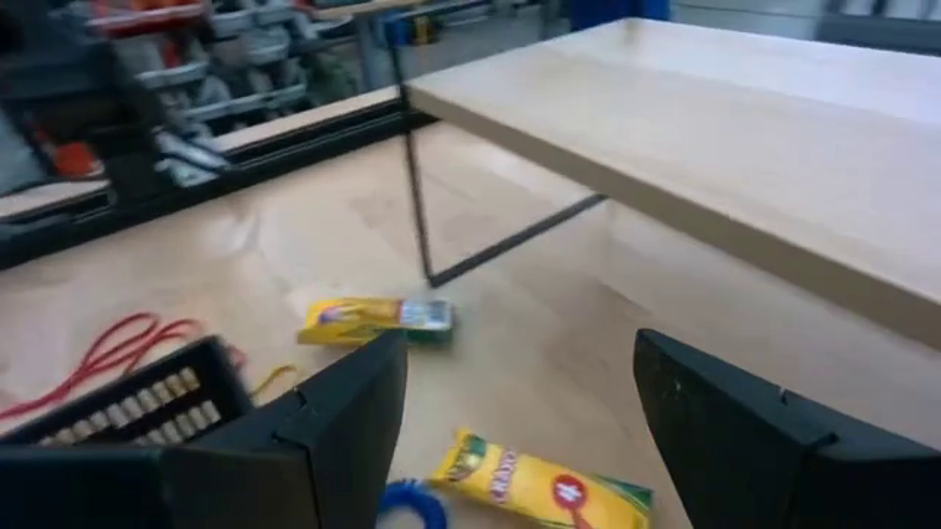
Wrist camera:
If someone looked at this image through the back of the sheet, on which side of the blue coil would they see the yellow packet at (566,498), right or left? left
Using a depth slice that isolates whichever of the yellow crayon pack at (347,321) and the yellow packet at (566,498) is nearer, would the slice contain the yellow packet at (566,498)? yes
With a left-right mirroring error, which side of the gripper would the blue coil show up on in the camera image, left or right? right
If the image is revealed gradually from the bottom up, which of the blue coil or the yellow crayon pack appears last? the yellow crayon pack
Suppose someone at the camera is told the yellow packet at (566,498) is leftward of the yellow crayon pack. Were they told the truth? no
